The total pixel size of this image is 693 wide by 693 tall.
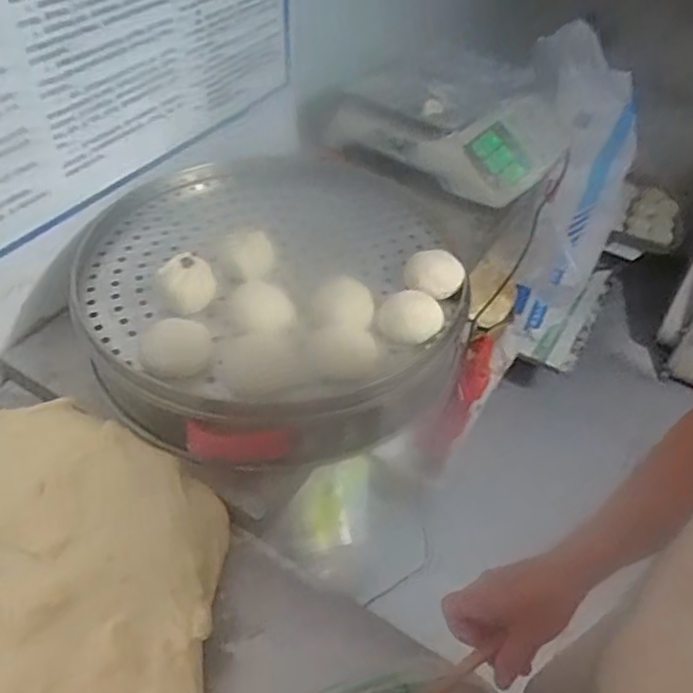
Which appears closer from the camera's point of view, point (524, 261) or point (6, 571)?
point (6, 571)

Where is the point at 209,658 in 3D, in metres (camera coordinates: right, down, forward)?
(-0.127, 0.289, 0.583)

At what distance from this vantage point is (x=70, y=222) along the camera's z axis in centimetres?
81.5

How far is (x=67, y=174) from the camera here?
2.593 feet

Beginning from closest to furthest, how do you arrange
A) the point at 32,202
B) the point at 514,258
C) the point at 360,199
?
1. the point at 32,202
2. the point at 360,199
3. the point at 514,258

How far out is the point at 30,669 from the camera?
0.48m

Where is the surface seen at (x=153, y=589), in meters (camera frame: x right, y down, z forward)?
(-0.168, 0.211, 0.547)

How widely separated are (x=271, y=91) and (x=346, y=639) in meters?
0.94

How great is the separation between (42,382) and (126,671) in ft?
1.26

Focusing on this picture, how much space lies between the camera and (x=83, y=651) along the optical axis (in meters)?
0.50

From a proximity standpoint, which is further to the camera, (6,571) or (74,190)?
(74,190)

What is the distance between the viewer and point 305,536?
946 mm

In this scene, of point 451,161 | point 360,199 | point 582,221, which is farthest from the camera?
point 582,221

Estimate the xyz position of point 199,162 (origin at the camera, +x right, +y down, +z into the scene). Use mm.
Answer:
(-230, -287, 982)

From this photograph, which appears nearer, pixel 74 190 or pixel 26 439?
pixel 26 439

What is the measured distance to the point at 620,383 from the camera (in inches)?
80.33

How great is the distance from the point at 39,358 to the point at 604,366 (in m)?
1.74

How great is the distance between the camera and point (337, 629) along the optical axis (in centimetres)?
62.6

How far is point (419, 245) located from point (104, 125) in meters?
0.45

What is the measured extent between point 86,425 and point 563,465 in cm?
172.1

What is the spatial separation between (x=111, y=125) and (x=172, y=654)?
654mm

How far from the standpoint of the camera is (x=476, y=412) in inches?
59.44

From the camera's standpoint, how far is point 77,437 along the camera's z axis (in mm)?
633
